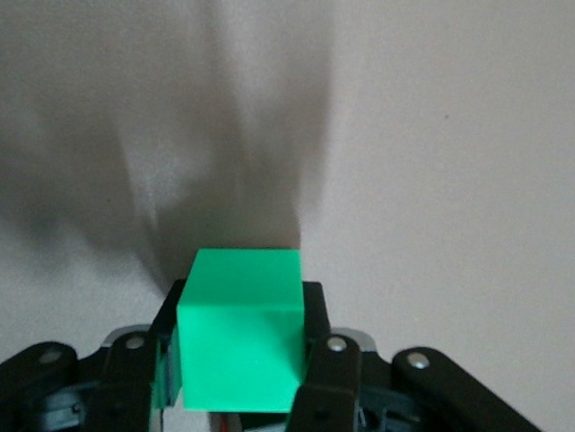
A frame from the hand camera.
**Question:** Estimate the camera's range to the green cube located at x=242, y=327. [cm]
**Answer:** 12.2 centimetres or so.

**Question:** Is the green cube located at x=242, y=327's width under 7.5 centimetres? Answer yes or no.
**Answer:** Yes.

